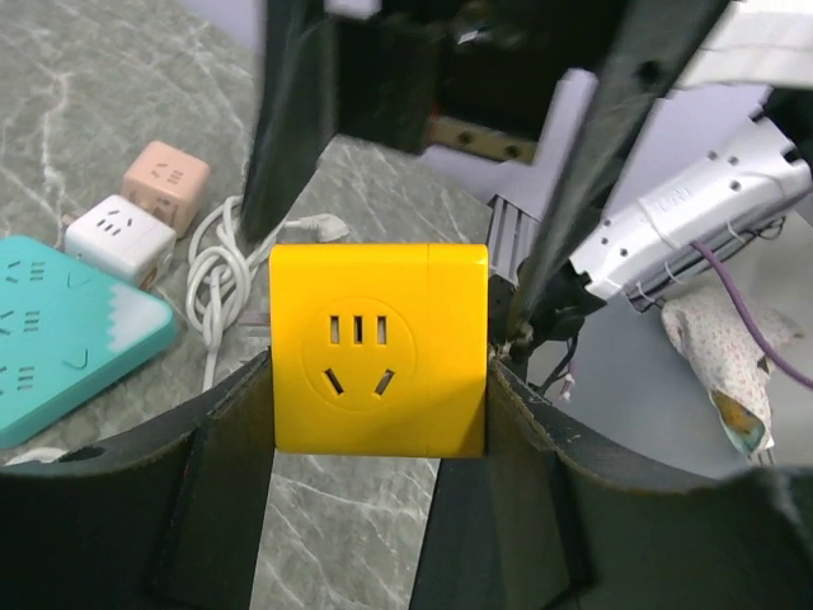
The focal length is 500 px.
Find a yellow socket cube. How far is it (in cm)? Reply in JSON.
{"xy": [379, 350], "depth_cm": 13.1}
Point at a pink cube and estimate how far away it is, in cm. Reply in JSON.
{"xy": [165, 182], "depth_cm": 42.1}
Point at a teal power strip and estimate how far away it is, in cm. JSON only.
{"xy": [64, 343], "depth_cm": 33.2}
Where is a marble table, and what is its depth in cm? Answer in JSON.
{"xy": [102, 76], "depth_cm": 52.8}
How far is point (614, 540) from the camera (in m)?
0.057
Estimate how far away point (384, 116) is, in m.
0.195
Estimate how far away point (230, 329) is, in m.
0.441
